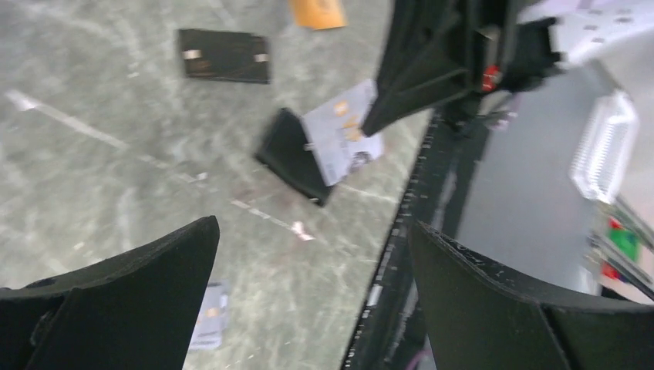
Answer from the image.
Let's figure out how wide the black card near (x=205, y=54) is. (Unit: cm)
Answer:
5.7 cm.
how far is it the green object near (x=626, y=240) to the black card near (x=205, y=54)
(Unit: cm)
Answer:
97.6 cm.
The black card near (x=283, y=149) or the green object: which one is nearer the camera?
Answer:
The black card.
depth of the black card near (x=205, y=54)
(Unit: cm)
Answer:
36.7 cm.
